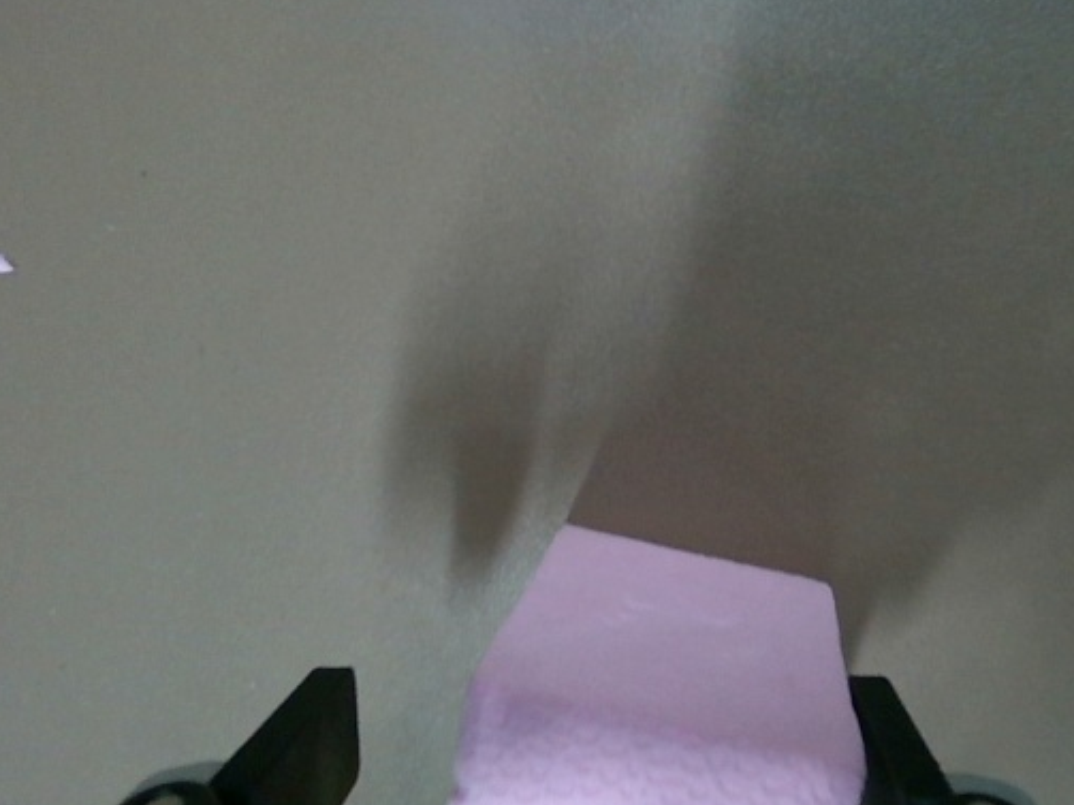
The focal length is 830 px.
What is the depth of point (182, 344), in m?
0.183
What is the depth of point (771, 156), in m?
0.163
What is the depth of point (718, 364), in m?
0.172
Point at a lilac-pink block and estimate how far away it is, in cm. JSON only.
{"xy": [662, 752], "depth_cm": 12.0}
